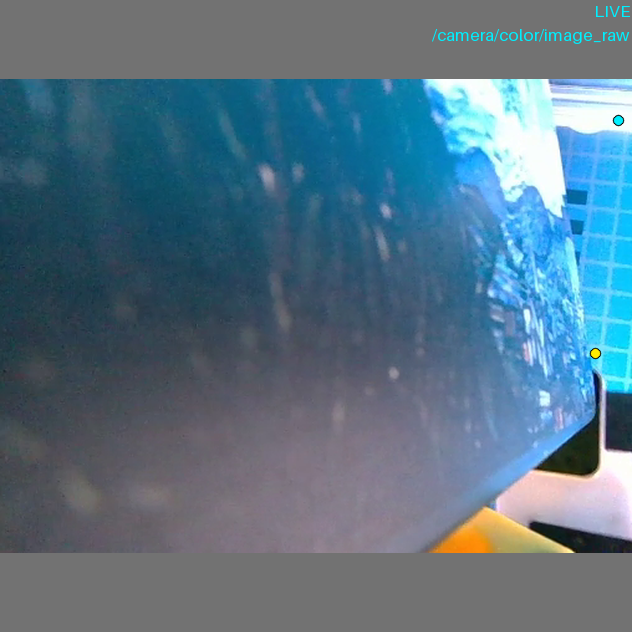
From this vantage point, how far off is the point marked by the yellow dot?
0.609 m
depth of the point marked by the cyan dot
0.632 m
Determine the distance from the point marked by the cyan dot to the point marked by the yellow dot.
0.318 m
